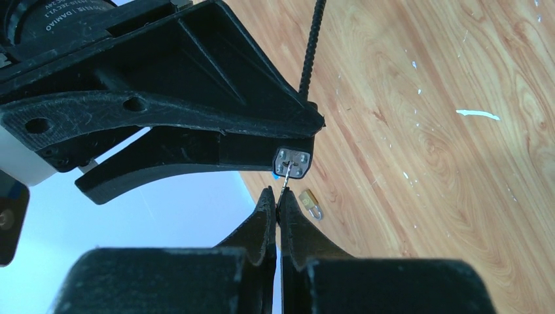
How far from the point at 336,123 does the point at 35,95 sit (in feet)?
1.091

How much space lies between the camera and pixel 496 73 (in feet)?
0.721

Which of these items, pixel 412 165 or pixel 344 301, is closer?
pixel 344 301

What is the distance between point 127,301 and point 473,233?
1.117 feet

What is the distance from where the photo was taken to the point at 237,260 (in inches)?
1.31

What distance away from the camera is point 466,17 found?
0.221 m

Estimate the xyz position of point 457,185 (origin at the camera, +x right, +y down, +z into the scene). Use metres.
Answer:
(0.176, 0.026, 0.283)

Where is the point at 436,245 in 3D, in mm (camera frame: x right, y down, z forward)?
(182, 102, 334)

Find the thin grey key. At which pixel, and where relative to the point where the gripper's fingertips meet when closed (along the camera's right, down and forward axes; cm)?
(286, 177), offset (0.4, -0.8, 0.4)

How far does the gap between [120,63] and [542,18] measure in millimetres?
258

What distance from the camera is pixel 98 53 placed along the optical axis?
106mm

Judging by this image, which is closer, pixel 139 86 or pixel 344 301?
pixel 344 301

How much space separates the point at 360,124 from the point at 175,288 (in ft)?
1.134

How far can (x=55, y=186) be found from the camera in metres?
0.603

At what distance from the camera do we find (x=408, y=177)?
1.074 feet

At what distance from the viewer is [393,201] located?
1.179ft

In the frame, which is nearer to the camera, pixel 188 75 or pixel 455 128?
pixel 188 75

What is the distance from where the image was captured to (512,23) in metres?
0.201
